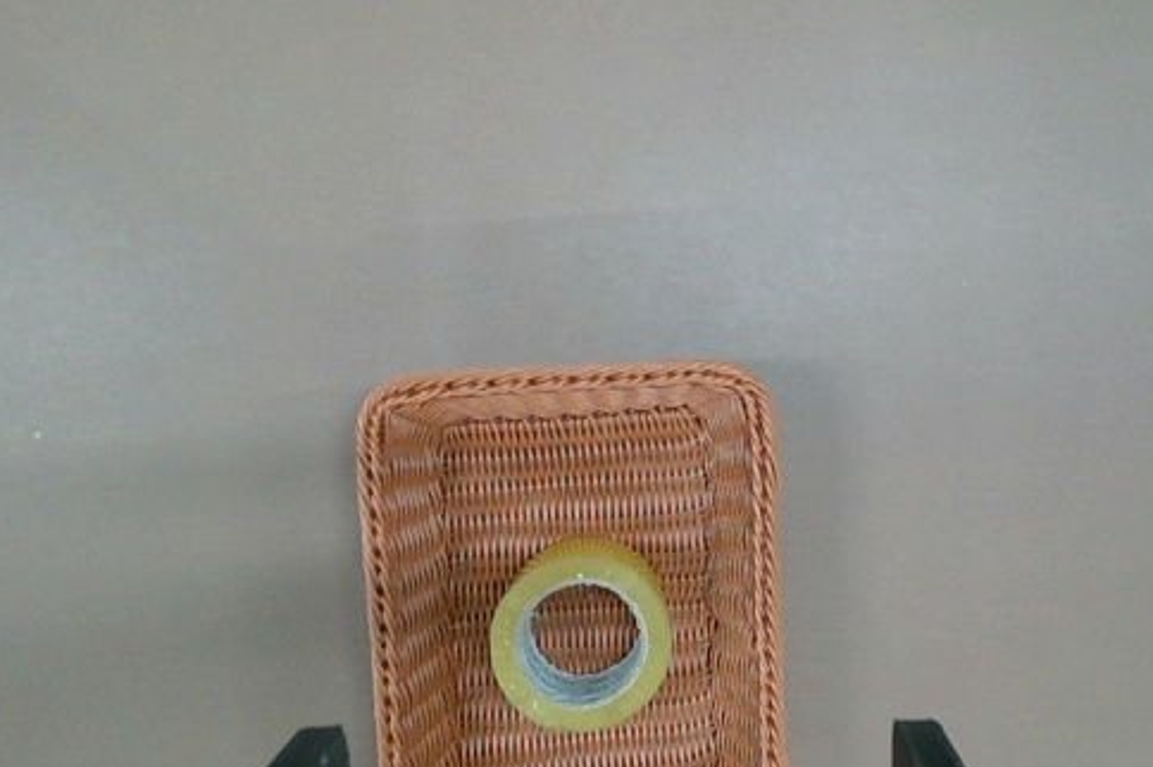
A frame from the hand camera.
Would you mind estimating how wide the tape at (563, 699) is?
10.8 cm
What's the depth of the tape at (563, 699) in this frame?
57.4 cm
